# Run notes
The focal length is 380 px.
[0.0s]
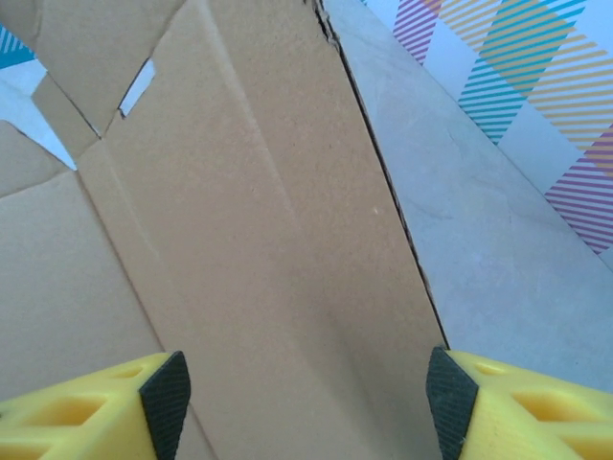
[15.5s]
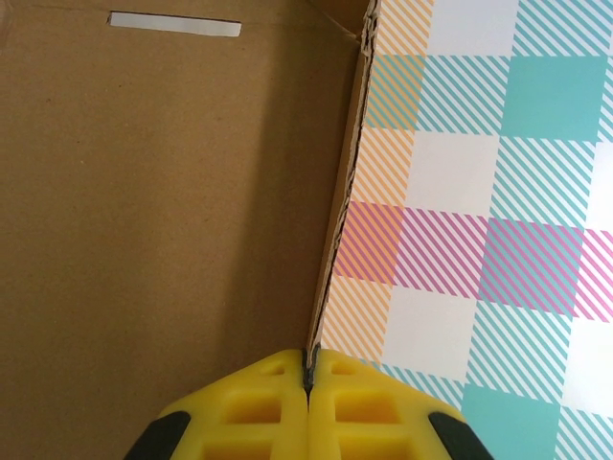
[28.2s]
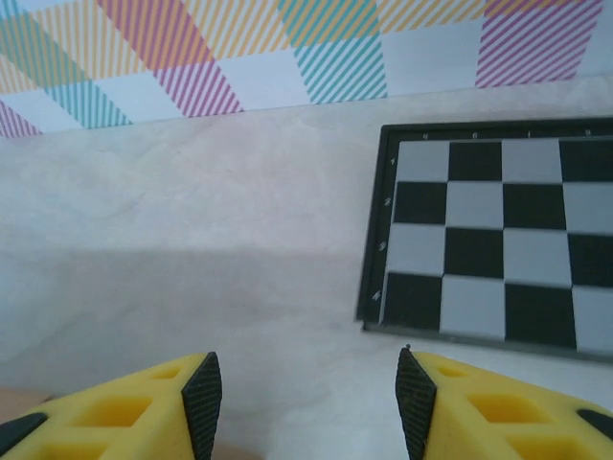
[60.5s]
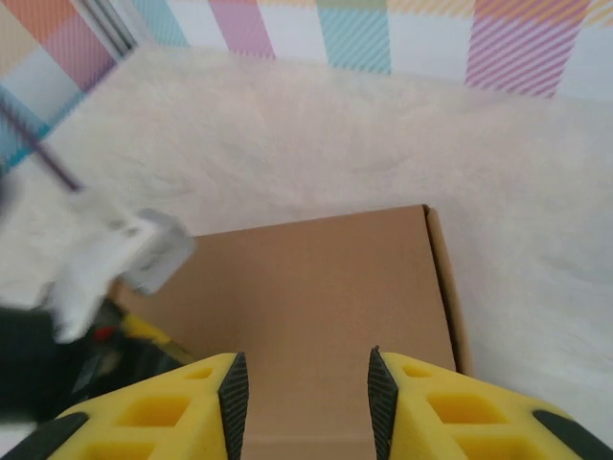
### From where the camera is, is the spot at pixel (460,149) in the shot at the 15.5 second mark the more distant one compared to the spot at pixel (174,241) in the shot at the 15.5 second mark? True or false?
true

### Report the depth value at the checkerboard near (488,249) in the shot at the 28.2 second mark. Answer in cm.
26.8 cm

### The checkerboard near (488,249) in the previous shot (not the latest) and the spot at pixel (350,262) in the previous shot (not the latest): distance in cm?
11.6 cm

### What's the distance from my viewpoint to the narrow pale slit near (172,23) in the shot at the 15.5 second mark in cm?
17.1 cm

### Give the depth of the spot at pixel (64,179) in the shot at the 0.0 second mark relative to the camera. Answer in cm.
26.2 cm

